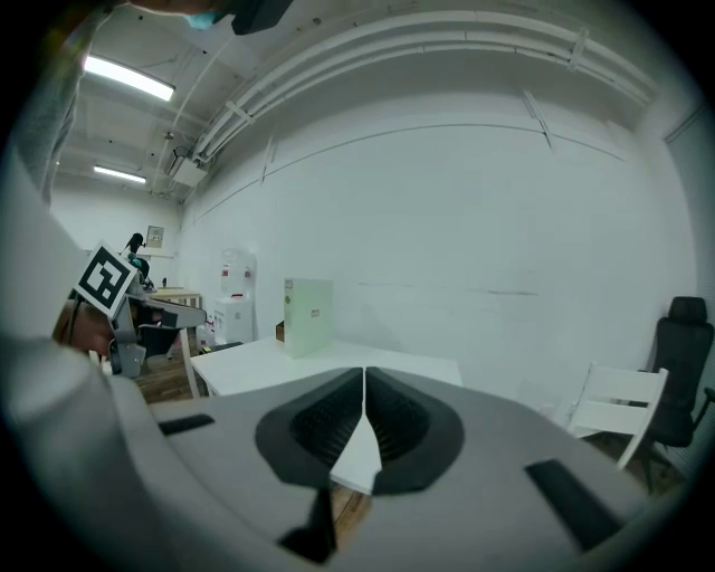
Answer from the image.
Assess if the spot at (430, 374) is at a larger distance from the camera than the spot at (267, 343).
No.
In three-dimensional space, how far apart are the spot at (430, 374) and the spot at (327, 284)? Use cm.
approx 56.5 cm
does the spot at (310, 183) sit closer to the lens than the spot at (479, 156) does
No.
